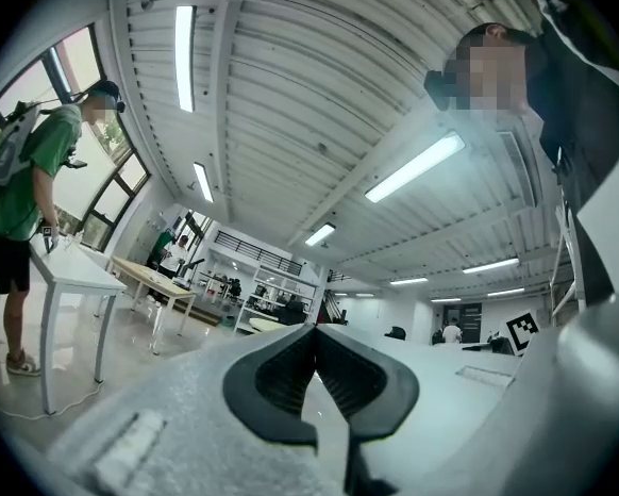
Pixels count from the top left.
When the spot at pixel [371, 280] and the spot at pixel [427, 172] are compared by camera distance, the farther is the spot at pixel [371, 280].
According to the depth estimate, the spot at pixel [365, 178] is 2.05 meters from the camera.
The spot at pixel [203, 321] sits 3.18 meters from the camera.
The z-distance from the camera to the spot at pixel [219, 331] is 3.00 meters.
